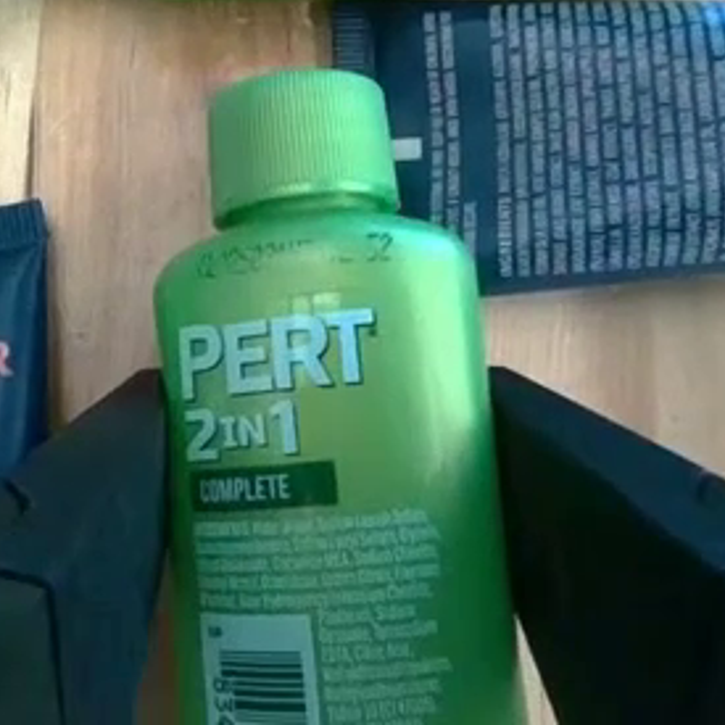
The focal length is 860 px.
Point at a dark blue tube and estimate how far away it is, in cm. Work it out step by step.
Position in the image: (713, 133)
Opposite edges: (704, 2), (708, 271)
Size in the image = sqrt((708 - 704)^2 + (271 - 2)^2) = 269 px
Real size: about 3.4 cm
Distance = focal length * real size / size in the image = 860 * 3.4 / 269 = 10.9 cm
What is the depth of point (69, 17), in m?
0.125
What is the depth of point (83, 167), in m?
0.120
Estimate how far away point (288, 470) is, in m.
0.085
